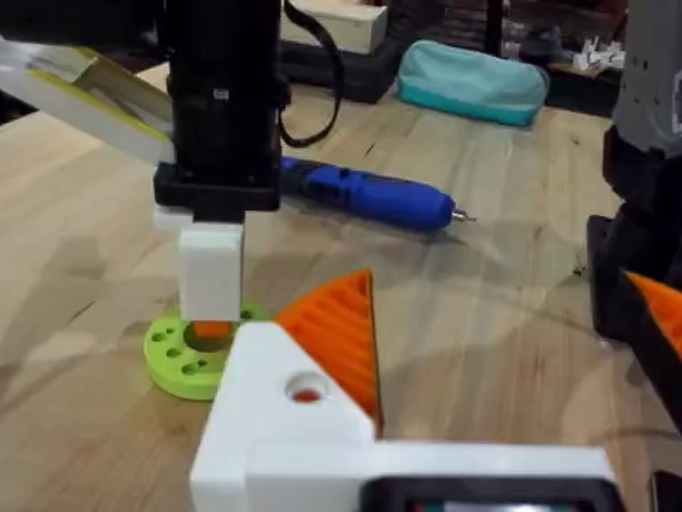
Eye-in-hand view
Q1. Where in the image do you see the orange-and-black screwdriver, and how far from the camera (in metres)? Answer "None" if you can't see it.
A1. None

Q2. Tell which is farther away: the spot at (12, 471) or the spot at (277, 305).
A2. It would be the spot at (277, 305).

Q3. Along the viewing direction, how far away is the teal pouch? Answer "None" if you can't see it.
A3. About 0.806 m.

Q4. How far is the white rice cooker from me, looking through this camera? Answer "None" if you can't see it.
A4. None

Q5. distance from camera to the spot at (618, 373)?
A5. 0.380 m from the camera.

Q6. From where this photo was taken, how far away is the screwdriver? Answer "None" if you can't see it.
A6. The depth is 0.516 m.

